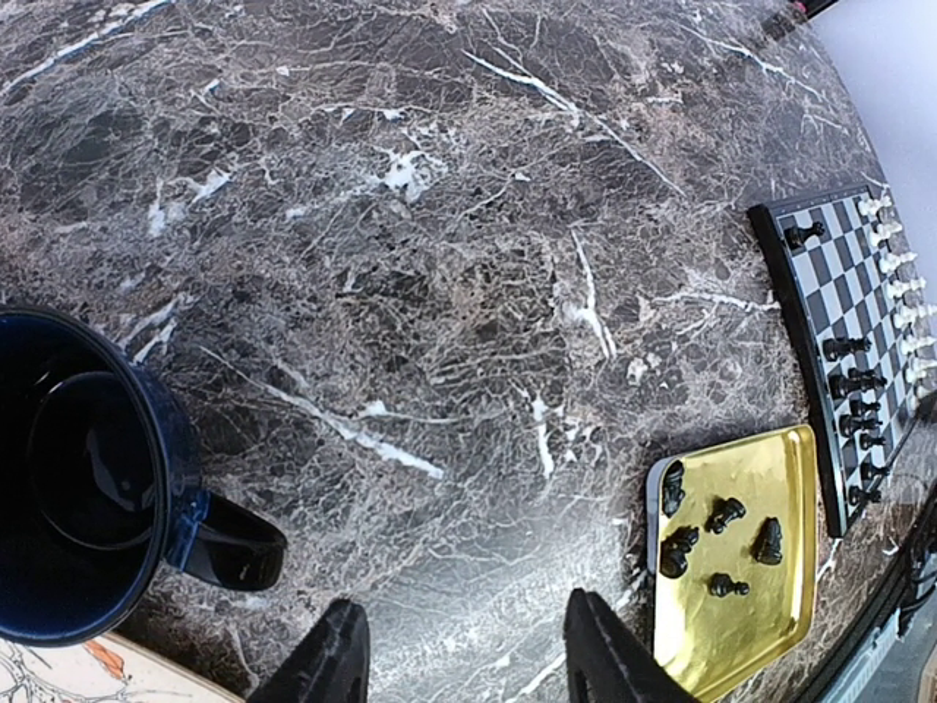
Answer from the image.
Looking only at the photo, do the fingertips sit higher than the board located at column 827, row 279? no
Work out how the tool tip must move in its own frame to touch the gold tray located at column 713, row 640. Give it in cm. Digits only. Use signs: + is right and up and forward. [16.6, -19.1, 10.2]
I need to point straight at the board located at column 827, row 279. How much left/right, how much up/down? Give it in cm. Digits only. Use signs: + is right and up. [30.7, 0.7]
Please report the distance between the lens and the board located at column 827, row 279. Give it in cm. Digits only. 33.8
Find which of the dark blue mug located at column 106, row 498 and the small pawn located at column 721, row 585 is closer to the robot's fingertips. dark blue mug
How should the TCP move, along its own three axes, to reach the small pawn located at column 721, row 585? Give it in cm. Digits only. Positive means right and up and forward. [16.3, -15.2, 11.9]
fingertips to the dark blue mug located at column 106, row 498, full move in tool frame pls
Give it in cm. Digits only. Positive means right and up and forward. [-14.2, -3.2, 6.1]
